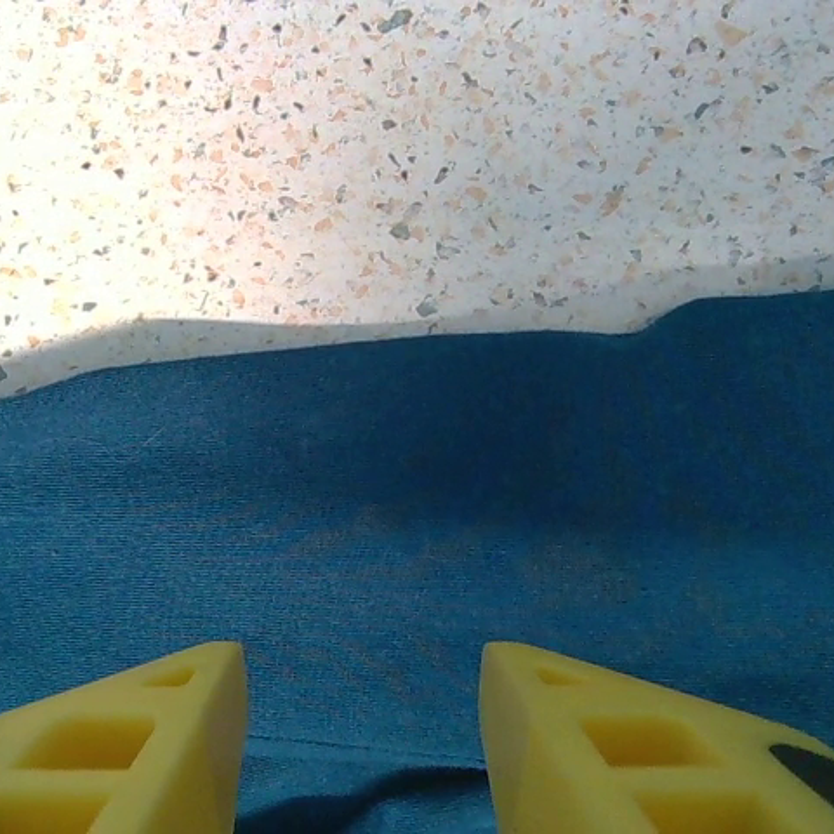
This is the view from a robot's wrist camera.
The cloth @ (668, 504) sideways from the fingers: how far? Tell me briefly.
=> 2.3 in right to line up with the cloth.
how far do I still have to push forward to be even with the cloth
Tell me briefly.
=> Approximately 1.7 in.
